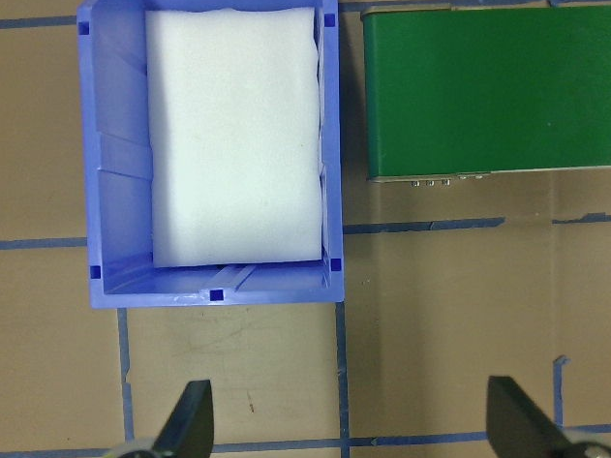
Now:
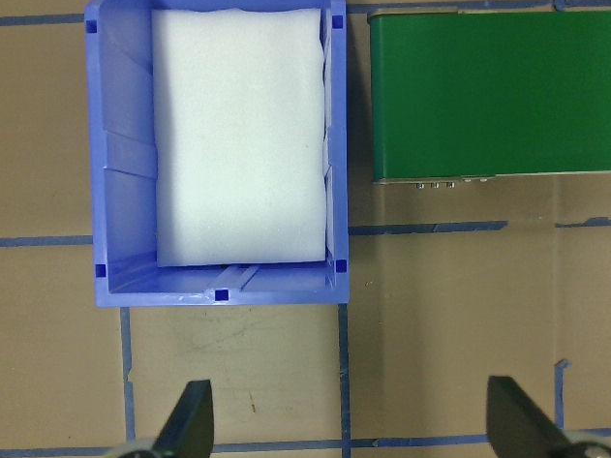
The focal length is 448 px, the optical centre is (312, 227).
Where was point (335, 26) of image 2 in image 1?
[327, 25]
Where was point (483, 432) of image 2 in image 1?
[483, 430]
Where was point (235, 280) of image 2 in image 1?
[231, 280]
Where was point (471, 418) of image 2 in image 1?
[470, 417]
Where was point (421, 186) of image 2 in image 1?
[417, 184]
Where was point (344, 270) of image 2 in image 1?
[339, 269]
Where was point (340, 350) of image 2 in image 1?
[338, 349]
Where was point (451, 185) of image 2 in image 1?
[447, 182]
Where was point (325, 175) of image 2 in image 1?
[320, 174]
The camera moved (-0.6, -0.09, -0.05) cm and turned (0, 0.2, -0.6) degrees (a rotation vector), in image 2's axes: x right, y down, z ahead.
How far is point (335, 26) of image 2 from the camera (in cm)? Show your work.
In image 1: (327, 25)
Lens distortion: small
Without the rotation = (327, 25) rotated by (0, -0.2, 0.6) degrees = (328, 25)
Shift in x = 328 - 335 = -7 px, too small to triangulate
Estimated depth ~ 39.3 cm
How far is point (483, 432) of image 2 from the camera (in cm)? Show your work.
In image 1: (483, 430)
Lens distortion: small
Without the rotation = (483, 430) rotated by (0, -0.2, 0.6) degrees = (479, 432)
Shift in x = 479 - 483 = -4 px, too small to triangulate
Estimated depth ~ 55.2 cm
